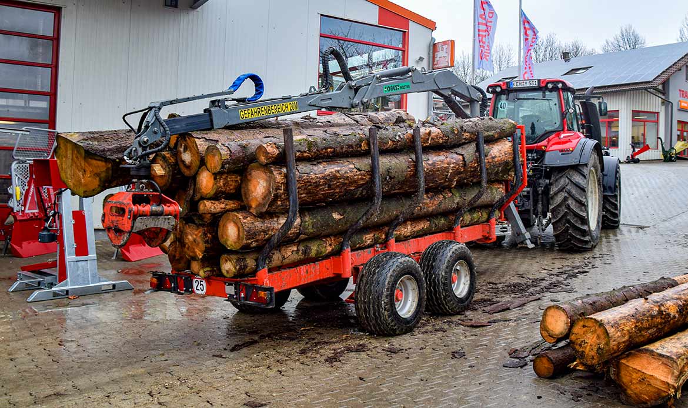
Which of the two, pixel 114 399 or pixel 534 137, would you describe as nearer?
pixel 114 399

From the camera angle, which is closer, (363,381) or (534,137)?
(363,381)

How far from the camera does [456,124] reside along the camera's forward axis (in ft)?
25.3

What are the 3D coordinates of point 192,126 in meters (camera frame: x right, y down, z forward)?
(-1.37, -0.70, 5.62)

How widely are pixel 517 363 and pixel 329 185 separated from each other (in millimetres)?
2335

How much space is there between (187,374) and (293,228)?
156cm

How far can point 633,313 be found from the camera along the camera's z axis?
15.9 ft

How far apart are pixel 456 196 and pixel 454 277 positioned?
1.11 meters

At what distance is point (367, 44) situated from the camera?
49.8ft

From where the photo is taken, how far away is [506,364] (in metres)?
5.37

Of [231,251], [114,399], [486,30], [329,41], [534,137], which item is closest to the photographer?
[114,399]

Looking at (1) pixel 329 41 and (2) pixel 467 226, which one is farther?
(1) pixel 329 41

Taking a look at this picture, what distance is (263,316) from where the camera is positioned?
280 inches

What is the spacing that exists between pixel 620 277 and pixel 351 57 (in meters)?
8.52

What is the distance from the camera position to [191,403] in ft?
14.9

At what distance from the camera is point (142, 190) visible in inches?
211

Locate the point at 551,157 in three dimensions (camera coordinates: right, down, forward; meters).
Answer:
(3.42, -0.77, 10.24)

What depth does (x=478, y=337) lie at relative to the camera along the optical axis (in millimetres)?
6188

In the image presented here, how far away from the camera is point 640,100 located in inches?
1217

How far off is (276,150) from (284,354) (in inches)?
73.8

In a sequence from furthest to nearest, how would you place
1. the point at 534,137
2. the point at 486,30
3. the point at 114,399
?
1. the point at 486,30
2. the point at 534,137
3. the point at 114,399

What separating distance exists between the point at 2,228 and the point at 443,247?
816cm

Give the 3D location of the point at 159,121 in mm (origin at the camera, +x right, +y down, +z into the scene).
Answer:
(-1602, -718, 5402)
